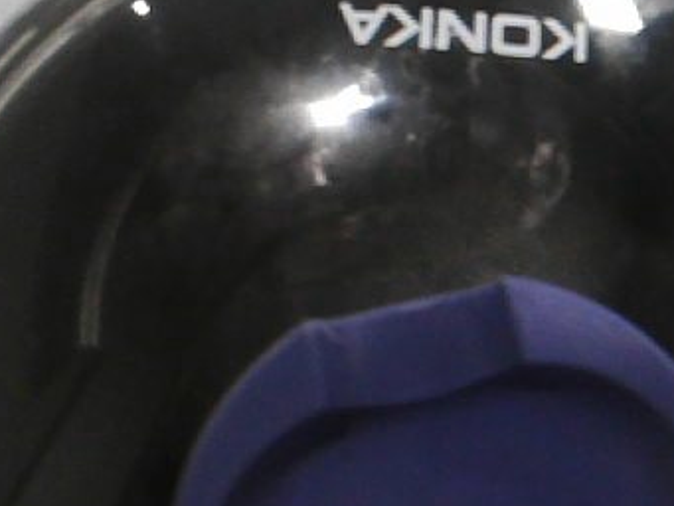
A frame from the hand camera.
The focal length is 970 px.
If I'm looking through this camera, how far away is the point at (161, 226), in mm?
I'd say 147mm.

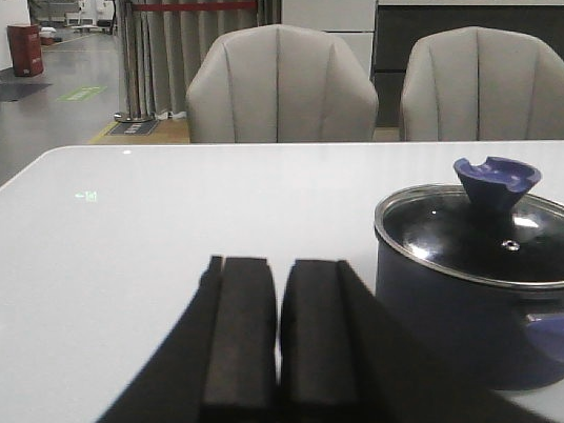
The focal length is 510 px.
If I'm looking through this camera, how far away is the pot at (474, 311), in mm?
I'd say 342mm.

